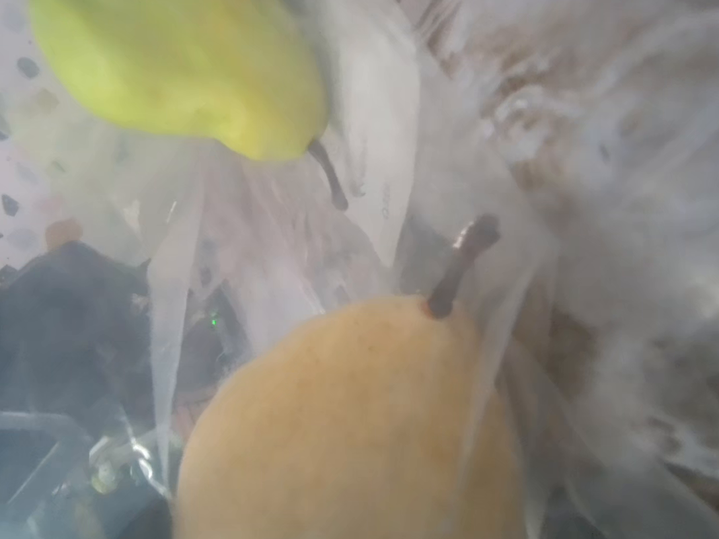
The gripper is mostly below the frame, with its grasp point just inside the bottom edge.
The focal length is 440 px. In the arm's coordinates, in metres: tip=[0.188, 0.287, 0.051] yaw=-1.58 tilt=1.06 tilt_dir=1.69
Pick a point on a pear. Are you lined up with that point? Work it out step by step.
Pear: pixel (352, 532)
Where the gripper would land, going straight down: (497, 443)
Gap right in the image ≈ 0.011 m (measured parallel to the ground, though from here the point appears left of the landing spot)
Gap up in the image ≈ 0.022 m (measured parallel to the ground, though from here the point appears below the landing spot)
Image right, in the arm's axes = (cos(yaw), sin(yaw)) = (cos(-1.58), sin(-1.58)) = (-0.009, -1.000)
Image up, in the arm's axes = (-sin(yaw), cos(yaw)) = (1.000, -0.009)
Move = gap right × image right + gap up × image up = 0.011 × (-0.009, -1.000) + 0.022 × (1.000, -0.009) = (0.022, -0.011) m
Target = tip + move = (0.188, 0.287) + (0.022, -0.011) = (0.210, 0.276) m
Length of the move = √(0.022² + (-0.011)²) = 0.025 m
Lined up (within 0.02 m)? 0.025 ≥ 0.02, so no
